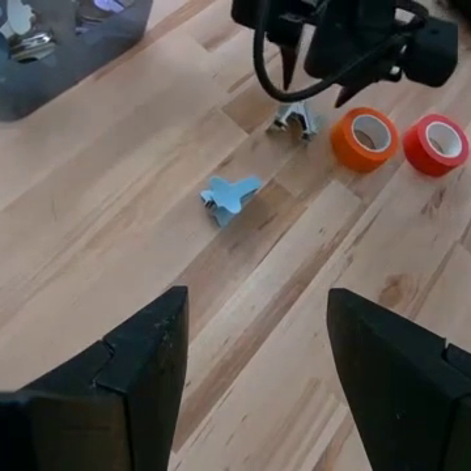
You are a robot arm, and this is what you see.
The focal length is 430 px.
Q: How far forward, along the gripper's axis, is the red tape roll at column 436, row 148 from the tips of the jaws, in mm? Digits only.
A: 348
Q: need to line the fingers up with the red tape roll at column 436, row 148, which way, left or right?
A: right
